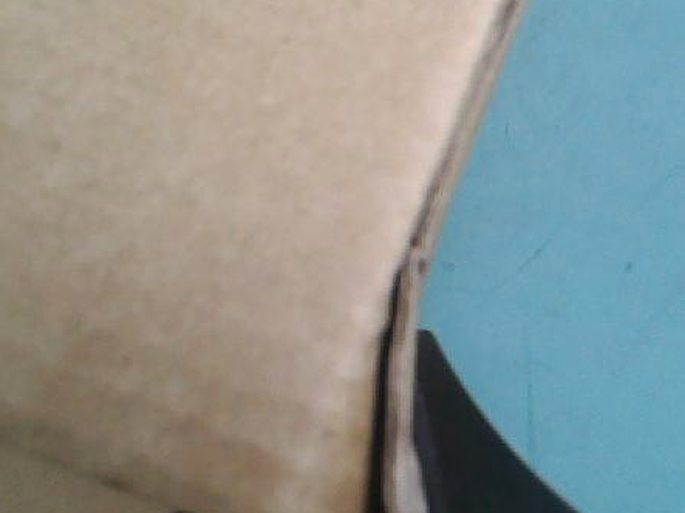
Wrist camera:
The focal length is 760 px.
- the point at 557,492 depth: 29.9 centimeters
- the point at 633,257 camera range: 31.1 centimeters
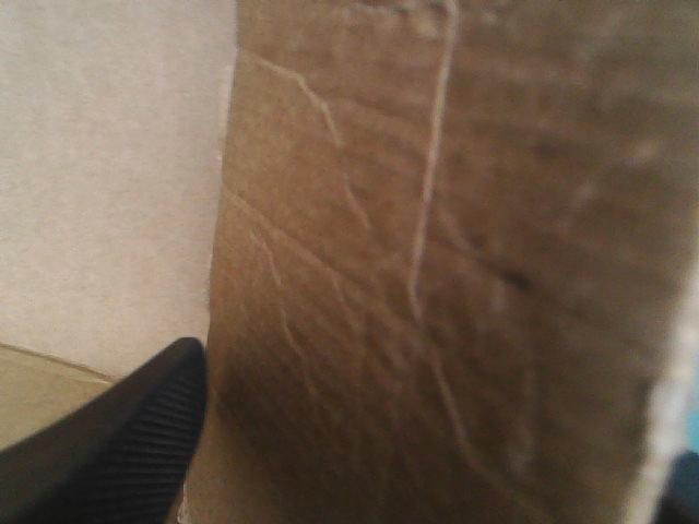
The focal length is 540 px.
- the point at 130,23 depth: 16.7 centimeters
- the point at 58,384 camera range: 20.0 centimeters
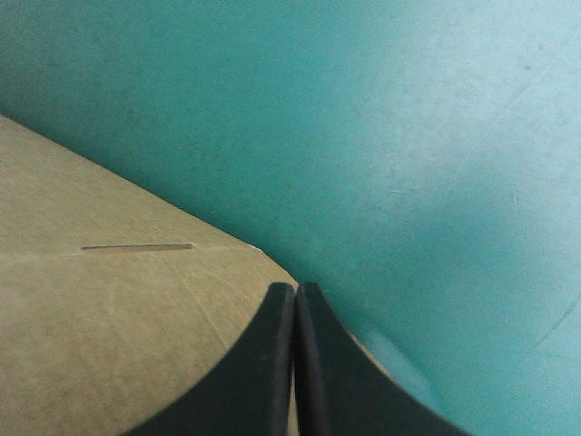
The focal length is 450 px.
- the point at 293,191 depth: 24.1 centimeters
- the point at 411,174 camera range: 21.7 centimeters
